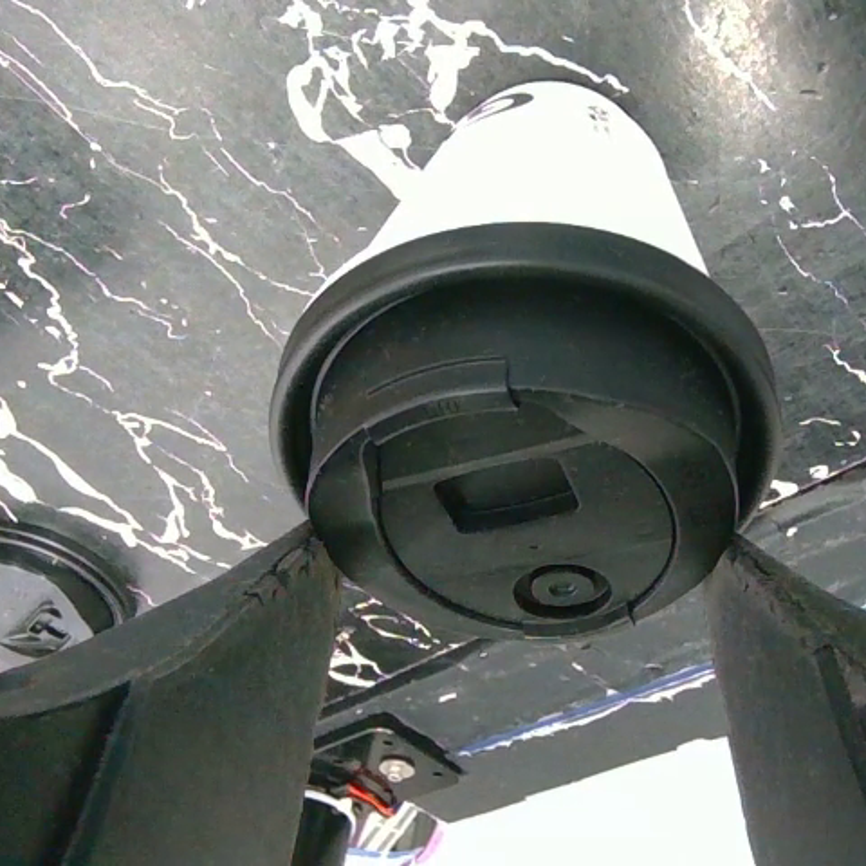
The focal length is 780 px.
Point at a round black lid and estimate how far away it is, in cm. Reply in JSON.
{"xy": [524, 406], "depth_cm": 10.8}
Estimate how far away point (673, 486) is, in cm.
11.9
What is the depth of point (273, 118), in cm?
21.6
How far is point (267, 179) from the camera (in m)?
0.227
